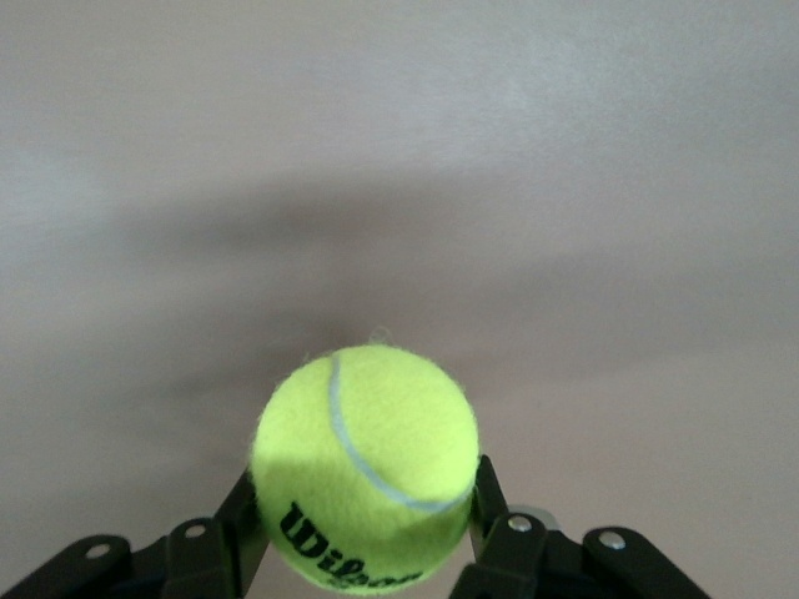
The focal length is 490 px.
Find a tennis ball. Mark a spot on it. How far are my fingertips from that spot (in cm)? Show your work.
Where the fingertips would meet: pixel (370, 477), depth ≈ 16.4 cm
Tennis ball: pixel (365, 458), depth ≈ 12.0 cm
Forward = object depth − fingertip depth = 12.0 − 16.4 = -4.4 cm
Right of the fingertips ≈ 0.2 cm
Down from the fingertips ≈ -2.1 cm
Total distance = √(forward² + right² + down²) = √((-4.4)² + 0.2² + (-2.1)²) = 4.9 cm
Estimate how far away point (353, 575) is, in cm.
12.1
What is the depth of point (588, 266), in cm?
23.7
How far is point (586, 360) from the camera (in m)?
0.252
